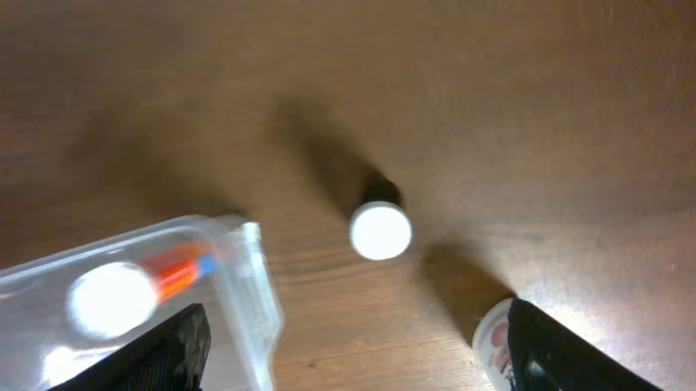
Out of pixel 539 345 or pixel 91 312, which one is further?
pixel 91 312

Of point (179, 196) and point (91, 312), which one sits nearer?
point (91, 312)

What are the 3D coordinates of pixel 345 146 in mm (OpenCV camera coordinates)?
(0, -40, 294)

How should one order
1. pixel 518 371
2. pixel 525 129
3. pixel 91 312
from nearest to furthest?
pixel 518 371, pixel 91 312, pixel 525 129

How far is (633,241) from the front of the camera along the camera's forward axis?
0.955 feet

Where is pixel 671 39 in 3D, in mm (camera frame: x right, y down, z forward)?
(257, -122, 276)

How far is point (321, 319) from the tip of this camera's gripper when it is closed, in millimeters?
228

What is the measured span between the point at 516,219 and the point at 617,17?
177 mm

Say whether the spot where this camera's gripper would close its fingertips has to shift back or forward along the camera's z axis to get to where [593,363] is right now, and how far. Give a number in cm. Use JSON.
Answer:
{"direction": "back", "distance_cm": 3.2}

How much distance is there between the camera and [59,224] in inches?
12.25

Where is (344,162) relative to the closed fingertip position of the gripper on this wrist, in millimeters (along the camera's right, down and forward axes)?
(0, -61, 200)

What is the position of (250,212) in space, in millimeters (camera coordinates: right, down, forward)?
(-81, 16, 302)

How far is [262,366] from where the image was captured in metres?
0.311

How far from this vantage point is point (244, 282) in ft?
1.004

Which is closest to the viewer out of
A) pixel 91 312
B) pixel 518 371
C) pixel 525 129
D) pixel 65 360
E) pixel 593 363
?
pixel 593 363

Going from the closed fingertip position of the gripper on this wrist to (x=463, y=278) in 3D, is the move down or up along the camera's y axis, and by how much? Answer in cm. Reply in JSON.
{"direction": "down", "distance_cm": 3.7}

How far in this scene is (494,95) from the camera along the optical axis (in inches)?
11.23

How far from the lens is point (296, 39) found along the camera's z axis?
0.945ft

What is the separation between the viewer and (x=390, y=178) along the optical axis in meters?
0.295

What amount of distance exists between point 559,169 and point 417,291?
0.155m

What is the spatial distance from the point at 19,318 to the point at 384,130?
0.372m

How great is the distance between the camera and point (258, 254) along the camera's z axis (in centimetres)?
30.5

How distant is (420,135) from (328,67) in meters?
0.093

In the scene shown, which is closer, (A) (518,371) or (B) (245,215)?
(A) (518,371)

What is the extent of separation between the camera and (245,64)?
29.2 centimetres

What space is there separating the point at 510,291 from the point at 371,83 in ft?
0.694

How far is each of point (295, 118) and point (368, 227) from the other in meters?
0.144
